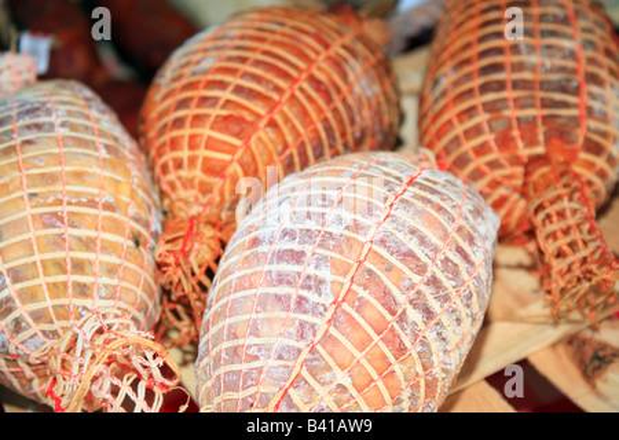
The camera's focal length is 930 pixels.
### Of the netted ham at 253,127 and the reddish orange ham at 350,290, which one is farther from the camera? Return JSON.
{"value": "netted ham"}

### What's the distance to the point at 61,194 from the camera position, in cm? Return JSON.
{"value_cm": 55.3}

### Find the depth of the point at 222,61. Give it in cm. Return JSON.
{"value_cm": 63.5}

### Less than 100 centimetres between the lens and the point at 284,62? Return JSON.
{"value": true}

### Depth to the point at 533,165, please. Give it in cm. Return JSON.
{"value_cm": 61.1}

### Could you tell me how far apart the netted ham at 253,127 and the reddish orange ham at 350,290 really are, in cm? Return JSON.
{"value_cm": 15.2}

